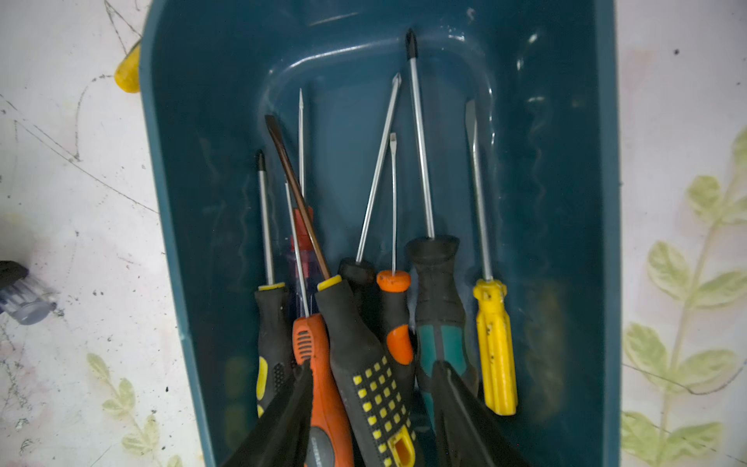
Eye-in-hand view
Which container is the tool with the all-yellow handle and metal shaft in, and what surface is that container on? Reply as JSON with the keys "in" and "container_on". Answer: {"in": "blue plastic bin", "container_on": "white surface with a leaf pattern"}
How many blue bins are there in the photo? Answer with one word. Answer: One
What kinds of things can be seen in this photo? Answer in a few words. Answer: Screwdrivers, a plastic bin, a leaf-patterned surface, gripper fingers
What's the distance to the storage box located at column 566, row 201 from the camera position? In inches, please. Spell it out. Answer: Four inches
